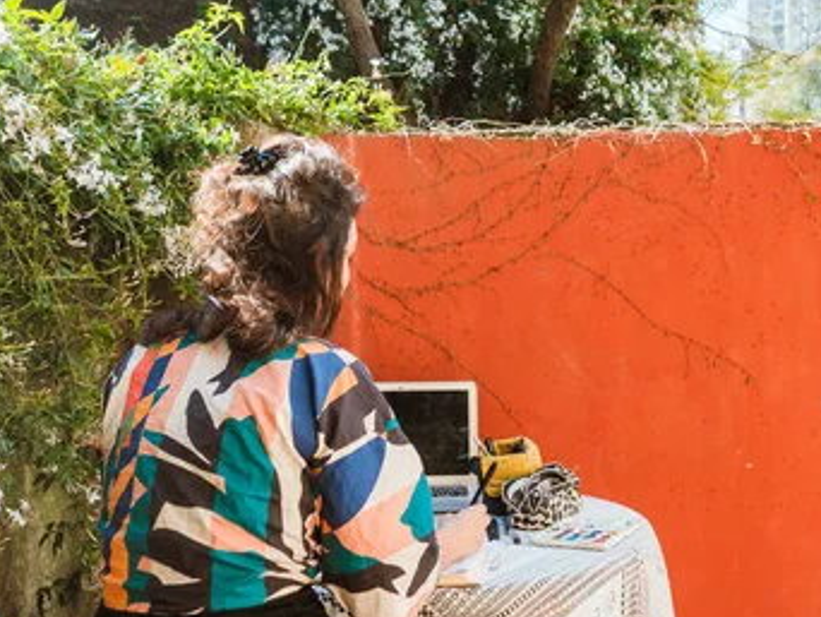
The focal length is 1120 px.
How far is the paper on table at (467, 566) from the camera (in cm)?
222.5
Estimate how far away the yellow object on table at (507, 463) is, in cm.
279.5
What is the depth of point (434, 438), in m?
2.846
